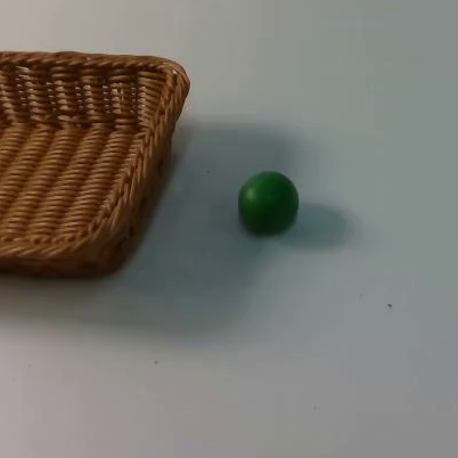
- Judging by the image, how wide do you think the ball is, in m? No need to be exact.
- About 0.04 meters
